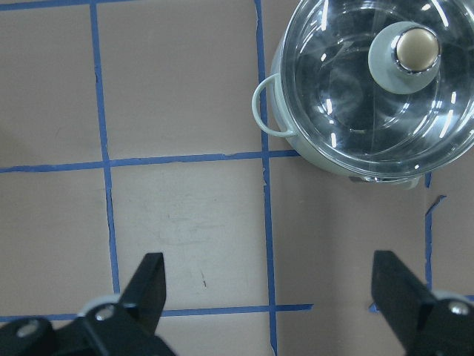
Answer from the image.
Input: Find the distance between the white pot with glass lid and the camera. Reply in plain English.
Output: From the look of it, the white pot with glass lid is 46.2 centimetres from the camera.
